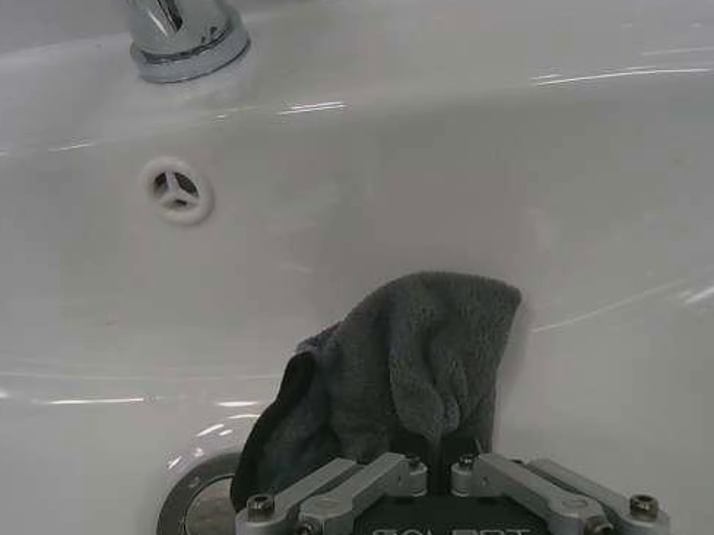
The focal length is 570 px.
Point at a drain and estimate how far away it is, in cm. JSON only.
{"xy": [174, 187], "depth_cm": 21.5}
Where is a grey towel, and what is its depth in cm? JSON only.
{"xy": [408, 363], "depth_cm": 18.4}
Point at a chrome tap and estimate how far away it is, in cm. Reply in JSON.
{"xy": [184, 27], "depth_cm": 21.4}
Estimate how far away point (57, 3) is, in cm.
24.9
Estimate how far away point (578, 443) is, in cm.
22.3
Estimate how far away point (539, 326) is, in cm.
23.2
